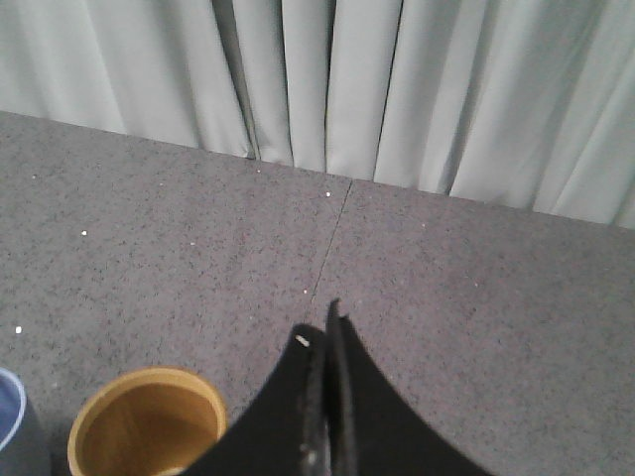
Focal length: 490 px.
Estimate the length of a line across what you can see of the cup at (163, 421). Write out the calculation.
Real size ≈ 8.1 cm
Endpoints: (74, 421), (226, 421)
Size in the image = 226 − 74 = 152 px
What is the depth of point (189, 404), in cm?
29.6
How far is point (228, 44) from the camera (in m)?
0.617
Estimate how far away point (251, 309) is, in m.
0.503
